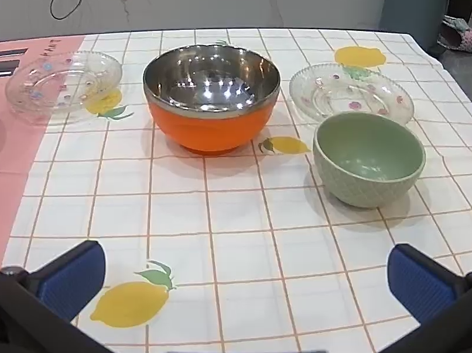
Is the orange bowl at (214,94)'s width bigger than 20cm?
no
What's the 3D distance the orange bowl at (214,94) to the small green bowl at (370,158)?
16.4cm
